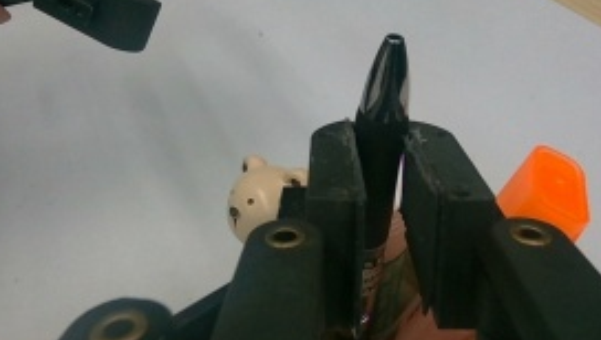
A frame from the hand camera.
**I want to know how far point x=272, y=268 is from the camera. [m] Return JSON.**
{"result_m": 0.06}

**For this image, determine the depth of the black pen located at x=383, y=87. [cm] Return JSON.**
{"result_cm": 9}

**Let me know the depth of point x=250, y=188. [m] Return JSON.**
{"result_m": 0.14}

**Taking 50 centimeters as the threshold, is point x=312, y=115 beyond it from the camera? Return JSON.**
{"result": false}

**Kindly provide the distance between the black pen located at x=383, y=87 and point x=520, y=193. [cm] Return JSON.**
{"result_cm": 4}

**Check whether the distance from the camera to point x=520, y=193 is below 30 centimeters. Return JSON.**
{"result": true}

